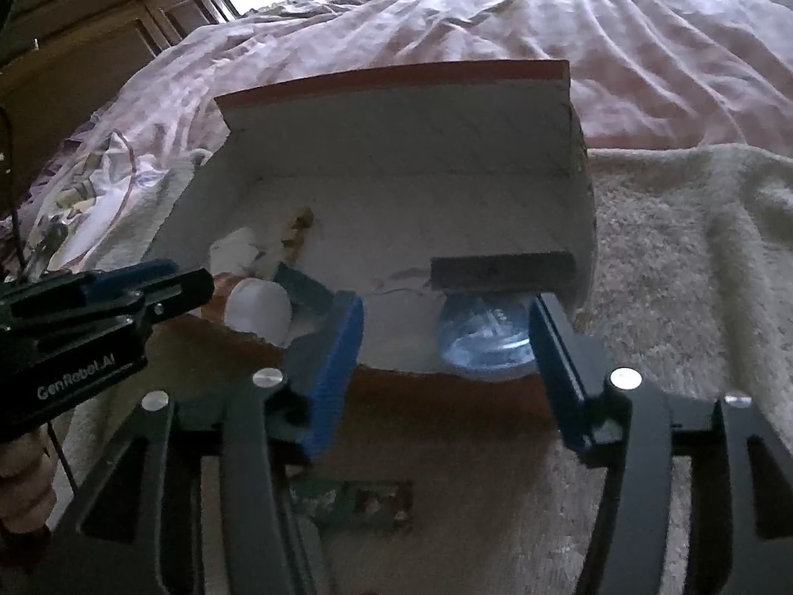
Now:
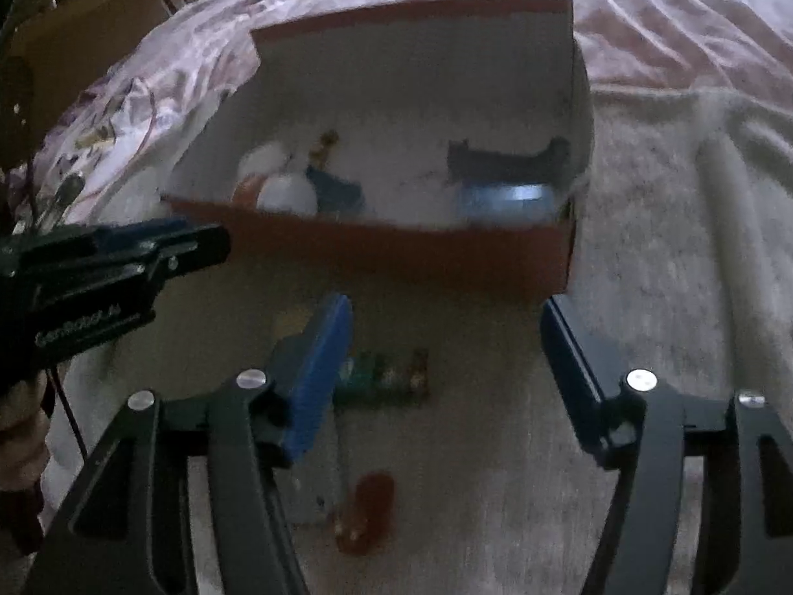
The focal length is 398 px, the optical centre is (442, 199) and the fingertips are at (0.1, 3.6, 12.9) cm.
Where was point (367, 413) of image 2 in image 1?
[354, 538]
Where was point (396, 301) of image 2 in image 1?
[378, 425]
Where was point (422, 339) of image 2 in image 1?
[406, 470]
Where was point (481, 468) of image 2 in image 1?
[472, 591]
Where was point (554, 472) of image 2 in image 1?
out of view
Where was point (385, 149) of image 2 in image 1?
[363, 236]
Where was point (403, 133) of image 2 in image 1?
[382, 217]
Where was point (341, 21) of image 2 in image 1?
[308, 90]
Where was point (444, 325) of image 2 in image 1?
[428, 455]
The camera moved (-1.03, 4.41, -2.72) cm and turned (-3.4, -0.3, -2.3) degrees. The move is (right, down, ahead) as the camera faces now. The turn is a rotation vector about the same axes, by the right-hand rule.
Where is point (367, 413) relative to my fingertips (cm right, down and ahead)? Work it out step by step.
Match in image 1: (354, 538)
Lens distortion: too large to triangulate
Depth ≈ 16.3 cm
Right of the camera ≈ -3.5 cm
Down from the camera ≈ 9.9 cm
From the fingertips = (right, down, depth) - fingertips = (-3.5, 9.9, 16.3) - (0.1, 3.6, 12.9) = (-3.6, 6.3, 3.4) cm
Between the fingers? no
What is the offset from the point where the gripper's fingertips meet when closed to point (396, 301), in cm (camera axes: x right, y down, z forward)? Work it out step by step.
Match in image 1: (378, 425)
Lens distortion: too large to triangulate
Depth ≈ 20.3 cm
Right of the camera = (x - centre x) * depth / focal length = (396 - 442) * 20.3 / 398 = -2.3 cm
Down from the camera = (y - centre y) * depth / focal length = (301 - 199) * 20.3 / 398 = 5.2 cm
From the fingertips = (right, down, depth) - fingertips = (-2.3, 5.2, 20.3) - (0.1, 3.6, 12.9) = (-2.4, 1.6, 7.4) cm
Between the fingers? no
